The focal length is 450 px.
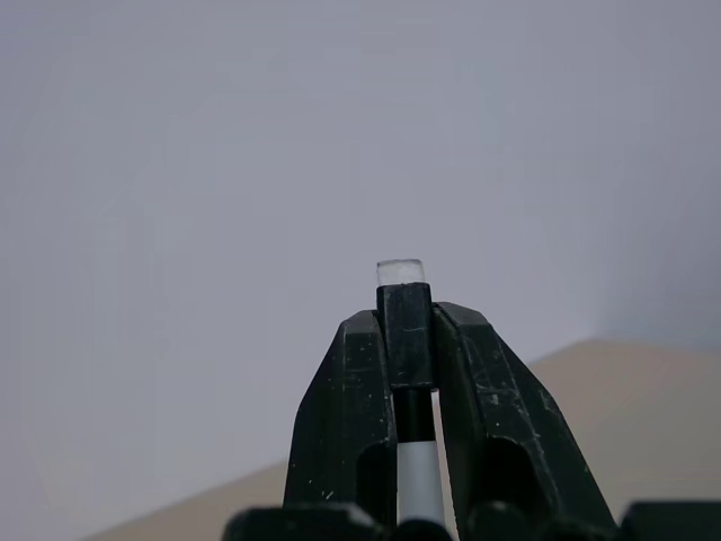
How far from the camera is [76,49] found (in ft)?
1.46

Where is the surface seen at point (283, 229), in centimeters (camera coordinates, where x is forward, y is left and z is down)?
(55.4, 9.6, -5.6)

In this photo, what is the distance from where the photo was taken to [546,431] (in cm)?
6.3

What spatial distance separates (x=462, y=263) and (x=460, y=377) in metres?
0.62

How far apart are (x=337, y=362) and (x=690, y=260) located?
1.05m

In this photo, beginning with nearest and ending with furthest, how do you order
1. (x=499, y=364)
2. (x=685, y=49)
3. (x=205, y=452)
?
(x=499, y=364), (x=205, y=452), (x=685, y=49)

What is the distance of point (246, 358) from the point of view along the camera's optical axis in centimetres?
54.8

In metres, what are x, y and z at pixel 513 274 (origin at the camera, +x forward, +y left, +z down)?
(0.717, -0.246, 0.000)

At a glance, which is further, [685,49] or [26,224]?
[685,49]

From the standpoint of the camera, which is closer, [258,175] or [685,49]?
[258,175]

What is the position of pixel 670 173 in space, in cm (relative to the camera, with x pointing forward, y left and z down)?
(84.1, -59.6, -19.5)

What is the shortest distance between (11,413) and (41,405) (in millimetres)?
26

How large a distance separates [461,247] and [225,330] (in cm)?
35.9

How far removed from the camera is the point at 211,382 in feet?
1.75

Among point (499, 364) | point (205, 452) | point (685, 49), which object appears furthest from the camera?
point (685, 49)

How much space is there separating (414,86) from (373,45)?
0.251ft

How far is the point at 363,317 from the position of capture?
94 mm

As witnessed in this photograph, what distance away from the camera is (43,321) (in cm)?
46.1

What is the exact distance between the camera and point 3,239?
1.450ft

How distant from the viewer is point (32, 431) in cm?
46.7

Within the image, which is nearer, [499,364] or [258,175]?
[499,364]

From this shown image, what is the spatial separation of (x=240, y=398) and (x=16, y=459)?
9.27 inches

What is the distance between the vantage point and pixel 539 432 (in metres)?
0.06
